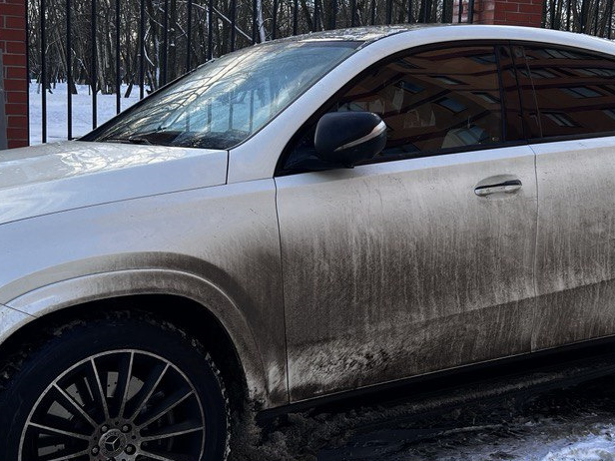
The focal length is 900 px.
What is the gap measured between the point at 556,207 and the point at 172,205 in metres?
1.67

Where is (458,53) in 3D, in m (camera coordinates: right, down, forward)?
(0.63, -0.74, 3.79)

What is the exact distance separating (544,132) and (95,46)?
4.93 m

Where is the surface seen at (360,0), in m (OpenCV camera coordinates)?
(1.35, -5.83, 23.03)

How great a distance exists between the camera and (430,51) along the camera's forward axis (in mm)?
3717

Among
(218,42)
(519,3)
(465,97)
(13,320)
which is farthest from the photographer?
(218,42)

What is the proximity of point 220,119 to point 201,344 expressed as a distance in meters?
0.97

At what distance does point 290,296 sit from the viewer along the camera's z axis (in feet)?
10.2

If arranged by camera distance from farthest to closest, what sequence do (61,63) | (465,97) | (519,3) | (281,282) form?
(61,63), (519,3), (465,97), (281,282)

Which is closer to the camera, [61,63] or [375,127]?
[375,127]

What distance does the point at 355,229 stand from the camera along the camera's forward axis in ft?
10.6

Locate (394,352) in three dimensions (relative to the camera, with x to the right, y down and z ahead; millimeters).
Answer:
(327, 459, 3381)

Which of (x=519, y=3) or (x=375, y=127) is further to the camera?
(x=519, y=3)

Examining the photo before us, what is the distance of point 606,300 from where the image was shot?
12.9 ft

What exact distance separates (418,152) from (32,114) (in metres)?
23.5

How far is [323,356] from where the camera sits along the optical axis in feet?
10.6

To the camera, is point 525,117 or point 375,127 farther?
point 525,117

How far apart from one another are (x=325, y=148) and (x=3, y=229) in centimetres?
110

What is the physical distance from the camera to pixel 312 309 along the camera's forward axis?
3170 millimetres

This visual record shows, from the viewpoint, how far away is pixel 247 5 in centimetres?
3205

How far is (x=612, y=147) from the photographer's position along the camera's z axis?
13.1 feet

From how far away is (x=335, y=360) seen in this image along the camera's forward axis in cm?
326

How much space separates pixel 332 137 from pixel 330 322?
658 mm
